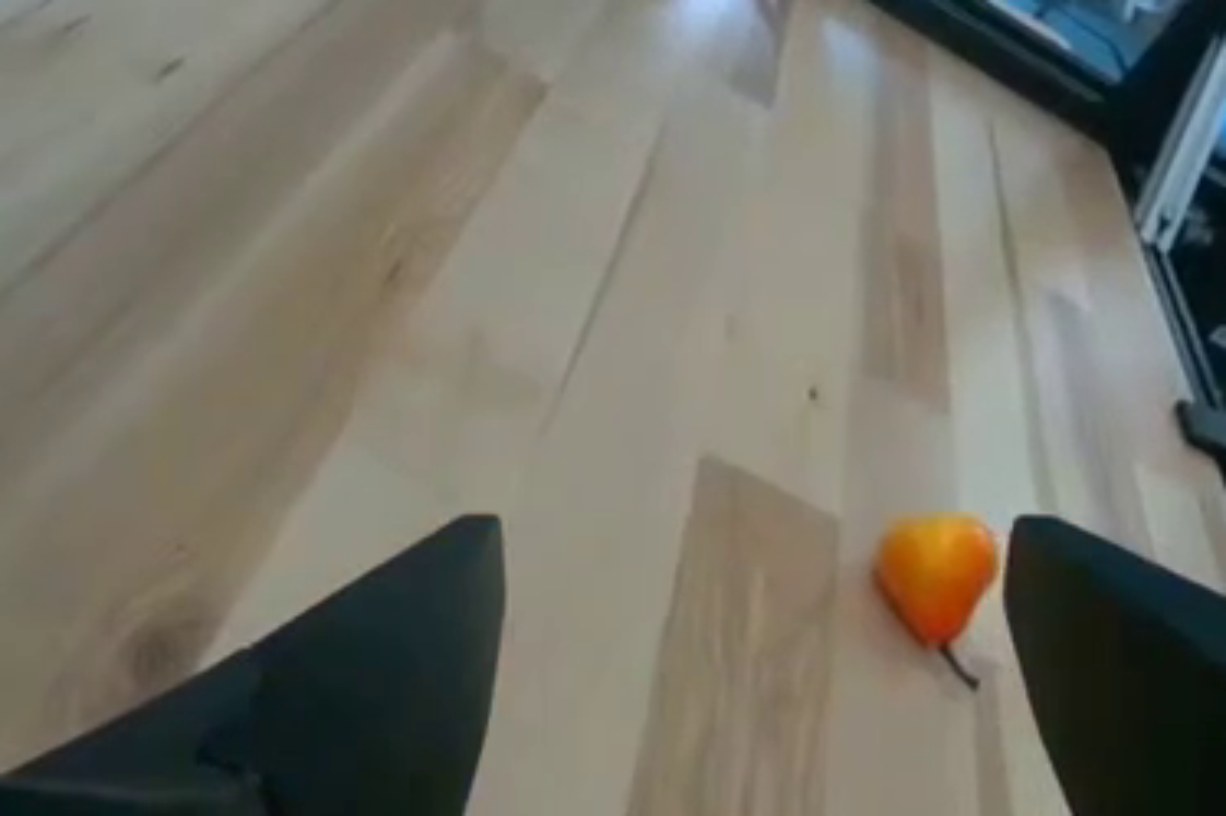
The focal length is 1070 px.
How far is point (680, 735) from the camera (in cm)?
23.3
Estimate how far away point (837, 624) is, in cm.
27.9
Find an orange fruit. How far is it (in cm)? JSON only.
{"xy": [939, 552], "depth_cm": 28.4}
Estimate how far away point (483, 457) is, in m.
0.259
